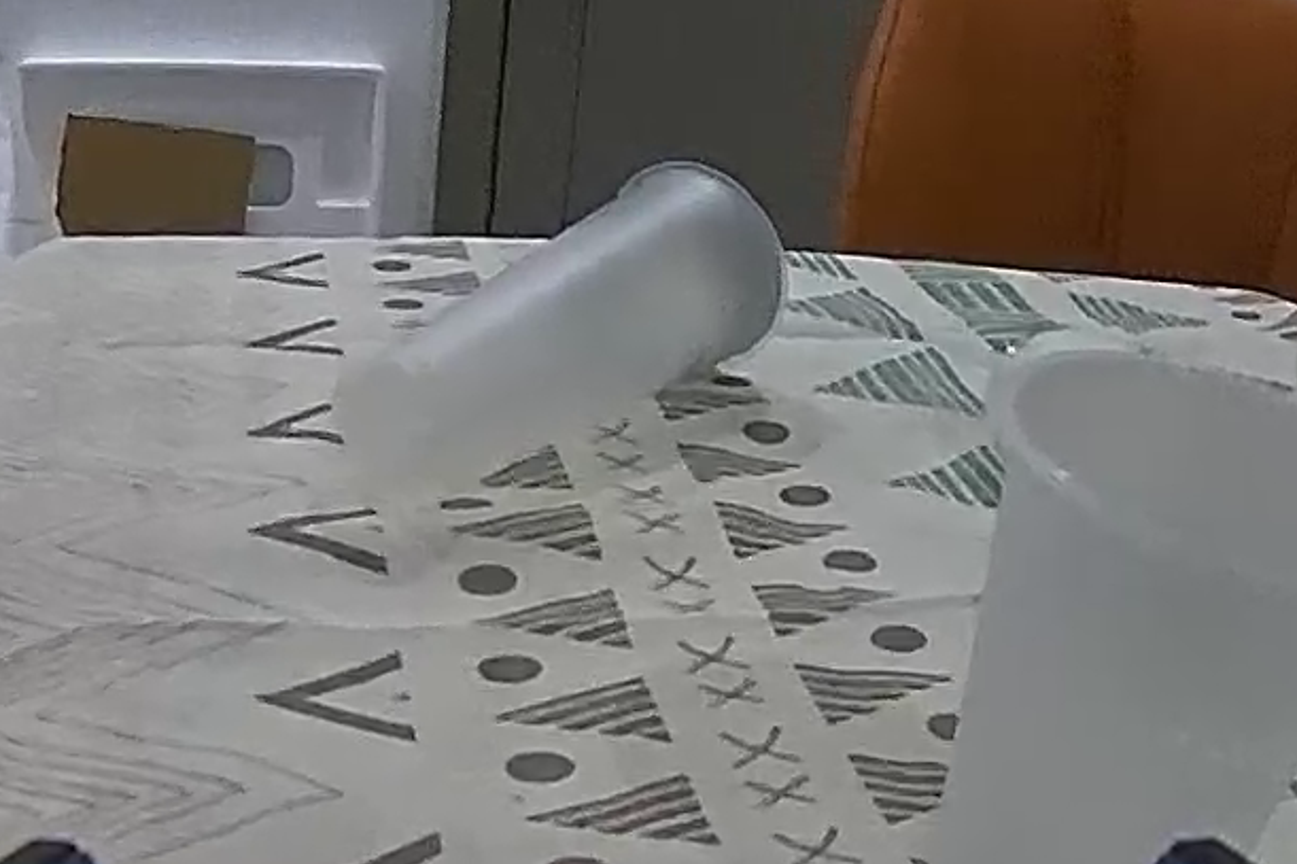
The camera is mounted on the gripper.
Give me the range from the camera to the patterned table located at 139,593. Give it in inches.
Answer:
18.1 in
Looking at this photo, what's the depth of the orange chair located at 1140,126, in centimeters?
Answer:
108.0 cm
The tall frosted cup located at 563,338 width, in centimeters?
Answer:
6.5 cm
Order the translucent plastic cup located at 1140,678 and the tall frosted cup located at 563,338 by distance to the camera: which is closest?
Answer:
the translucent plastic cup
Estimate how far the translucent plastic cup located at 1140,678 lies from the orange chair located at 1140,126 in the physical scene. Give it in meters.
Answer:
0.908 m
